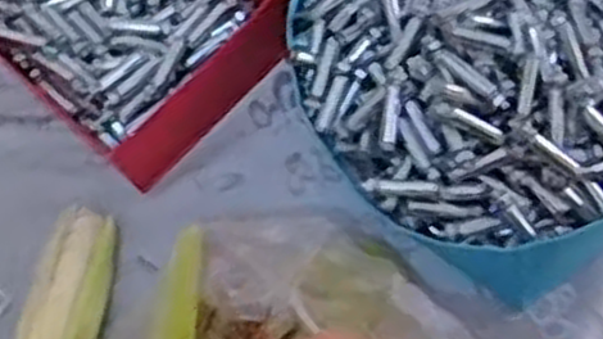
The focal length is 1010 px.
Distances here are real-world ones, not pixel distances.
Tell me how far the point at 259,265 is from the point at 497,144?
6.97 inches

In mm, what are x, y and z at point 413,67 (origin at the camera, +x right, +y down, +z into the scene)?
(78, -71, 701)

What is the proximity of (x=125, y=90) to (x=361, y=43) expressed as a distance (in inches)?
7.63

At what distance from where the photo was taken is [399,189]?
0.679 metres

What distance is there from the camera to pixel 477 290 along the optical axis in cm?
72.8

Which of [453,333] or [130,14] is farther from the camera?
[130,14]

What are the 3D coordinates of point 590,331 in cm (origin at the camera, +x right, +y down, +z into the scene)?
(21.2, 11.9, 72.8)

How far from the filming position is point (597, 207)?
2.265 ft

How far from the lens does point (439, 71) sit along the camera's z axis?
2.246ft

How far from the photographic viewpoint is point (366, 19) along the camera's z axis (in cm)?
72.4

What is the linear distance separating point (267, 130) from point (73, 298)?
0.190 metres

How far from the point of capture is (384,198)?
0.684 meters

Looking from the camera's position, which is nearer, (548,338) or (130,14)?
(548,338)

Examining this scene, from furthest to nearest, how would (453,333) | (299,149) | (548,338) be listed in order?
(299,149), (548,338), (453,333)

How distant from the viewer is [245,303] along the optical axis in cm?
69.0

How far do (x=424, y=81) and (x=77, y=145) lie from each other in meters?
0.299

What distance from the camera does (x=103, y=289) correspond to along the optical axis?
760mm

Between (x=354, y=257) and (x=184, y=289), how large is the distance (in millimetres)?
113

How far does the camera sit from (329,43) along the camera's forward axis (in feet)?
2.384

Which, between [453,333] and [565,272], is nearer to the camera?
[453,333]

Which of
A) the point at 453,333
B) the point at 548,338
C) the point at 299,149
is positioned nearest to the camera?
the point at 453,333

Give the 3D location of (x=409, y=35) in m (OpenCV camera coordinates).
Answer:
(0.076, -0.094, 0.707)

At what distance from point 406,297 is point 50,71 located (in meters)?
0.348
